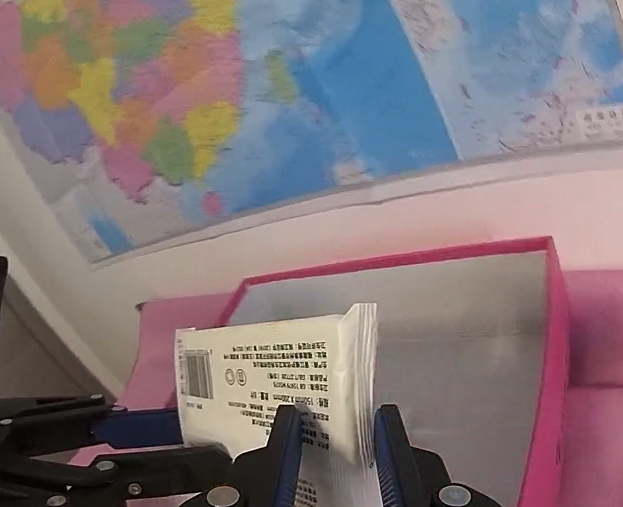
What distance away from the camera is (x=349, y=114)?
0.973 feet

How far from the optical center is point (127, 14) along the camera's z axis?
13.05 inches

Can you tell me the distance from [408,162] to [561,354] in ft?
0.560

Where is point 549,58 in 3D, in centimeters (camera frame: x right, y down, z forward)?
(13.5, -12.0, 19.8)

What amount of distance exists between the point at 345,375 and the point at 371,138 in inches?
8.75

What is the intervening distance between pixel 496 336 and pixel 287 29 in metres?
0.279

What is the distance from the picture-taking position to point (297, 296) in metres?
0.383

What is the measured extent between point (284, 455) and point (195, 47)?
0.338 m

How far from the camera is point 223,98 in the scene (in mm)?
345

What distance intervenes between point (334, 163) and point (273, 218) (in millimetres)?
106

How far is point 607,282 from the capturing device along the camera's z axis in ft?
0.790

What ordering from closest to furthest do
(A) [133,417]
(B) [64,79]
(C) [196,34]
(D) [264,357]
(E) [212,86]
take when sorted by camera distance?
(D) [264,357]
(A) [133,417]
(C) [196,34]
(E) [212,86]
(B) [64,79]

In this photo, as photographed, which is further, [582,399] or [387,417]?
[582,399]

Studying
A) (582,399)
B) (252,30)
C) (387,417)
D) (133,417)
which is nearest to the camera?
(387,417)

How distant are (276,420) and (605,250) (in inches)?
10.32

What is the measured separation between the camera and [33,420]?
0.491 feet

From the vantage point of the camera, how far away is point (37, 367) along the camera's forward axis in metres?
1.233

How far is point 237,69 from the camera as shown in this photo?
31.8cm

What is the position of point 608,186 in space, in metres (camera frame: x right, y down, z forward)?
(0.191, -0.051, 0.220)

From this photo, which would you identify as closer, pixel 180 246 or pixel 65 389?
pixel 180 246

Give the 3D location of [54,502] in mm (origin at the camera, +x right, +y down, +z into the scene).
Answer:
(-82, 72, 94)

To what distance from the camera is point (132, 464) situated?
124 millimetres

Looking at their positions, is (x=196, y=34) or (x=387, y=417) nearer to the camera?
(x=387, y=417)
